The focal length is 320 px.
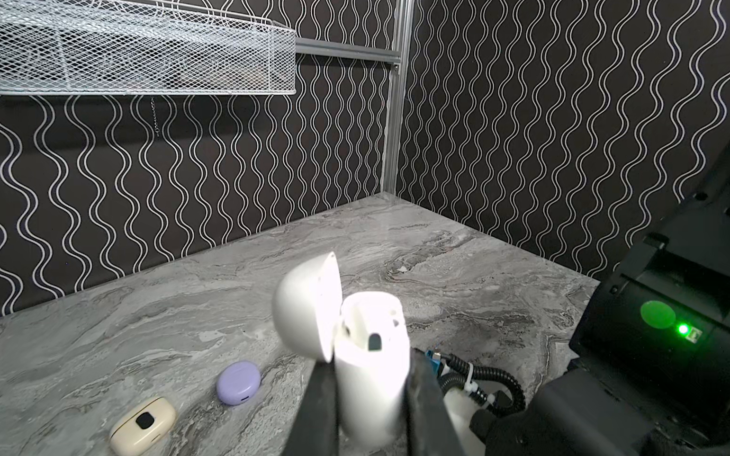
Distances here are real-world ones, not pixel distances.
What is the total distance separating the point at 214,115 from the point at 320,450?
0.694 m

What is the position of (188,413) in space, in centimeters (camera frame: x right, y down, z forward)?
(-20.1, 19.5, 39.4)

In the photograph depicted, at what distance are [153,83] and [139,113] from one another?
0.525 feet

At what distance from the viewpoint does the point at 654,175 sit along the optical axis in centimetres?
58.4

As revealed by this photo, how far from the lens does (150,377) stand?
0.431 m

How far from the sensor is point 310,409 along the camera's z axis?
0.254 feet

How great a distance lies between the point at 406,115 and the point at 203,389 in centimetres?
83.4

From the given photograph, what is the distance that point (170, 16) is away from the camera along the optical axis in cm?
52.1

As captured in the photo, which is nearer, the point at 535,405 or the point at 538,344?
the point at 535,405

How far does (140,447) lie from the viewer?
0.349 metres

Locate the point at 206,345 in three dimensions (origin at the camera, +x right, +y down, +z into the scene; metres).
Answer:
(-0.222, 0.152, 0.475)

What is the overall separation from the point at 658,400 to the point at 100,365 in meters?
0.568

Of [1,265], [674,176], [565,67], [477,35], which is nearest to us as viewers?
[1,265]

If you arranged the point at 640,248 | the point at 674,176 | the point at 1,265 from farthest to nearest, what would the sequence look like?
the point at 674,176
the point at 1,265
the point at 640,248

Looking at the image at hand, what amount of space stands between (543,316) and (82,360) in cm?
69.4

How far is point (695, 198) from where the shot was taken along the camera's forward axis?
19.7 cm

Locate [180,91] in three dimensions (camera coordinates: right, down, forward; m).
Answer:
(-0.268, -0.188, 0.458)

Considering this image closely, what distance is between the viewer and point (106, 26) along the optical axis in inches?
15.30

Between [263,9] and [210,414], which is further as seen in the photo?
[263,9]

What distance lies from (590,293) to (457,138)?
0.469 meters

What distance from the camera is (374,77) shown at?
90.0cm

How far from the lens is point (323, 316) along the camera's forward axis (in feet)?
0.286

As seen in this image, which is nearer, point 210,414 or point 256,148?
point 210,414
